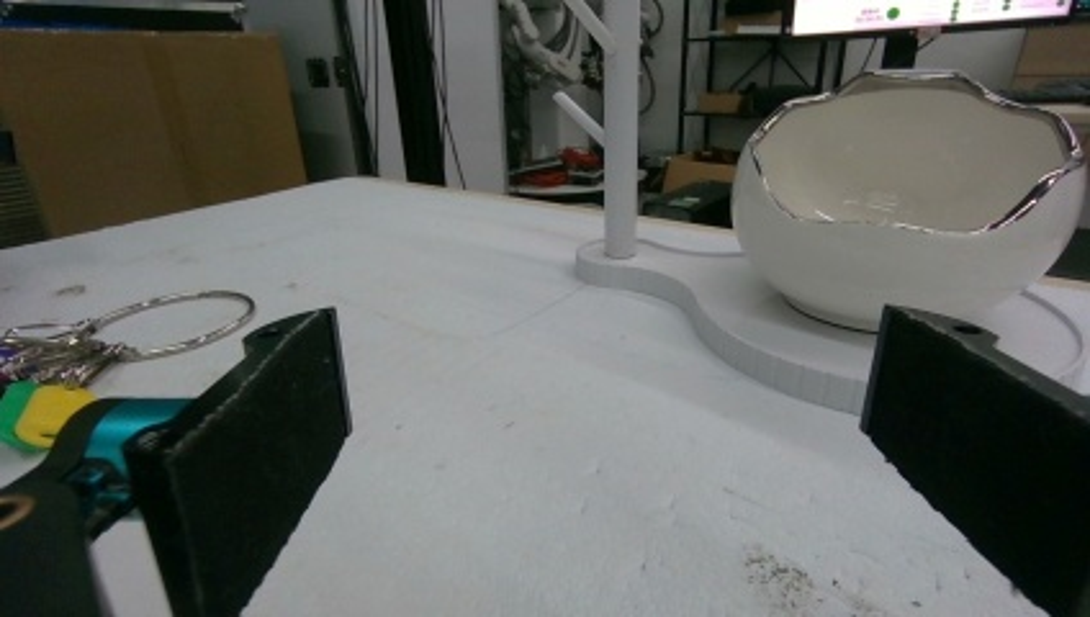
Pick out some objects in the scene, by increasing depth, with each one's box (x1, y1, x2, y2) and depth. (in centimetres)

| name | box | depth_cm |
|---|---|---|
| bunch of keys | [0, 291, 255, 450] | 26.9 |
| white ceramic bowl | [733, 72, 1085, 332] | 27.2 |
| white jewelry stand | [576, 0, 1085, 414] | 27.8 |
| silver metal ring | [77, 291, 257, 362] | 32.0 |
| cardboard box | [0, 31, 306, 237] | 157.1 |
| cardboard box | [663, 152, 735, 193] | 258.9 |
| black metal shelf | [676, 0, 835, 152] | 285.6 |
| cardboard box | [697, 93, 743, 113] | 301.1 |

